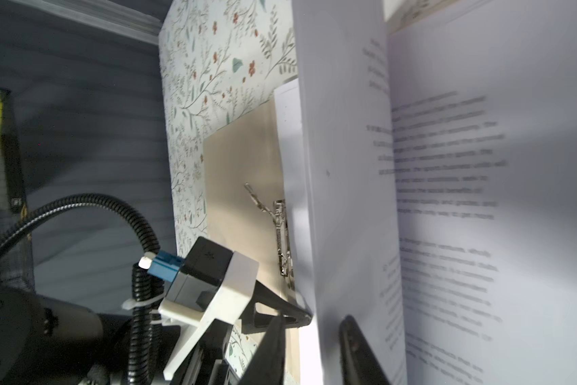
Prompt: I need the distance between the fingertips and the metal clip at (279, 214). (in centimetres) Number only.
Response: 18.1

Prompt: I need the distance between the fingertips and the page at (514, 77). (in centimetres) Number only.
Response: 14.5

